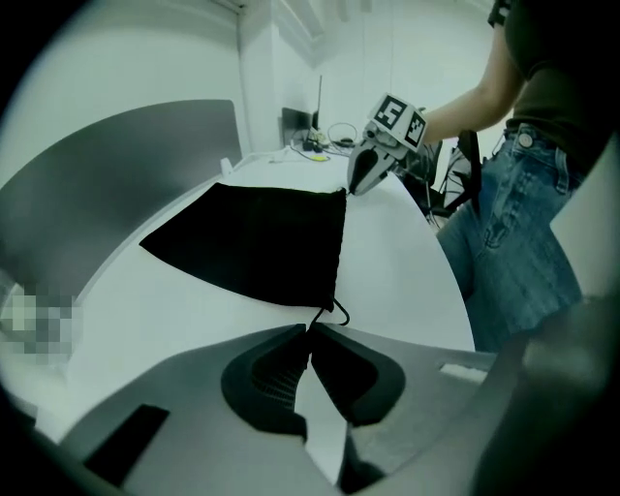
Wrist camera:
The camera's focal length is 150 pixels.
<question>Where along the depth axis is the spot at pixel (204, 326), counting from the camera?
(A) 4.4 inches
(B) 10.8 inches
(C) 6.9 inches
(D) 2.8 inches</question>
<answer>A</answer>
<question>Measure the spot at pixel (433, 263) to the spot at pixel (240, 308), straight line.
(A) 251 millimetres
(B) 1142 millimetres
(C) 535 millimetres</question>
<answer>A</answer>
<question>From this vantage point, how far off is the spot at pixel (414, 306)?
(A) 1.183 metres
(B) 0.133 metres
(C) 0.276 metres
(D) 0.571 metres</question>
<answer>B</answer>
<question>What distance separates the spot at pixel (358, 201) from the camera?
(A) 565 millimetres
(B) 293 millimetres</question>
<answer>B</answer>
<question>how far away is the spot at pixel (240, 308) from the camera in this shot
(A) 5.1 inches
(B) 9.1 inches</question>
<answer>A</answer>
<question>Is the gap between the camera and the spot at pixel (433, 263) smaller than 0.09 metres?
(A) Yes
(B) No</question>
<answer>B</answer>
